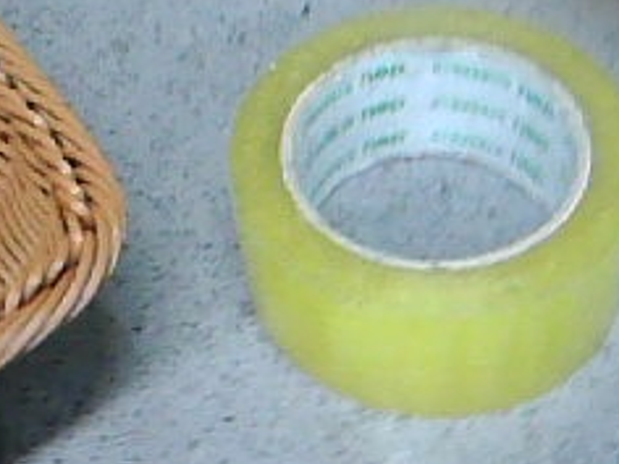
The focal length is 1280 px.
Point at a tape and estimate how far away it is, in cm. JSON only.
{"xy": [483, 331], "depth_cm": 31.1}
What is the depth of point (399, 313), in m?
0.307
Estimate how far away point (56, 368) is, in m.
0.354
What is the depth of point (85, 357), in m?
0.357
